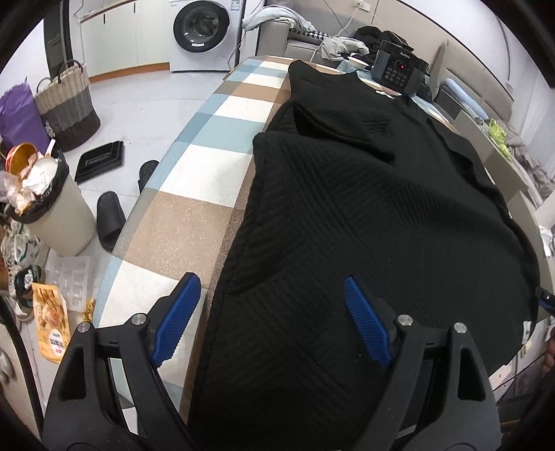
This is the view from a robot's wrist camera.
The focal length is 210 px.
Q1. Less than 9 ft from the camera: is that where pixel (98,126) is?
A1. Yes

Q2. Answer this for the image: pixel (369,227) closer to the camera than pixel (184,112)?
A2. Yes

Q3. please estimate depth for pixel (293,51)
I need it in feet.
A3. About 4.6 ft

